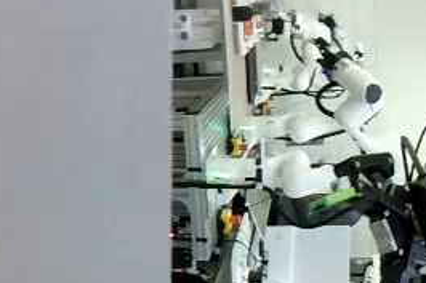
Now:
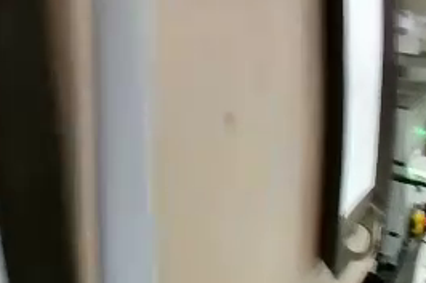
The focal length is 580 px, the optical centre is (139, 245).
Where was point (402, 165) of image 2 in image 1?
[200, 170]
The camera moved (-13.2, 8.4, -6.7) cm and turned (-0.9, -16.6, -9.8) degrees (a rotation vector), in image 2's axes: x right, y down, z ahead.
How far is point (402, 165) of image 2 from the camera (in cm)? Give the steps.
Match in image 1: (200, 170)
Lens distortion: too large to triangulate
Estimated depth ≈ 207.0 cm
